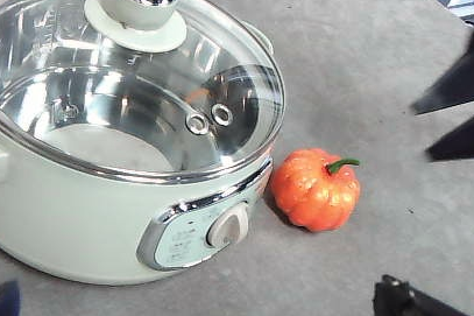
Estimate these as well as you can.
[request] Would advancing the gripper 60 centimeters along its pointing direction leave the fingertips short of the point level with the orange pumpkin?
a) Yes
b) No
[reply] b
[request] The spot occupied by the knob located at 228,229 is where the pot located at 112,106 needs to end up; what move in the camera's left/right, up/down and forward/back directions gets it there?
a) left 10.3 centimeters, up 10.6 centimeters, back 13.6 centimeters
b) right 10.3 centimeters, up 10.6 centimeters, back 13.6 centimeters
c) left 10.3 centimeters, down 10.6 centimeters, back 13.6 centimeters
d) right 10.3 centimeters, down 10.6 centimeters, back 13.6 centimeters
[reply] d
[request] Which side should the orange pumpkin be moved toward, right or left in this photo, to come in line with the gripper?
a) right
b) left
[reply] b
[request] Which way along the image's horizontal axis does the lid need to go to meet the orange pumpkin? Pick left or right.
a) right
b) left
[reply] a
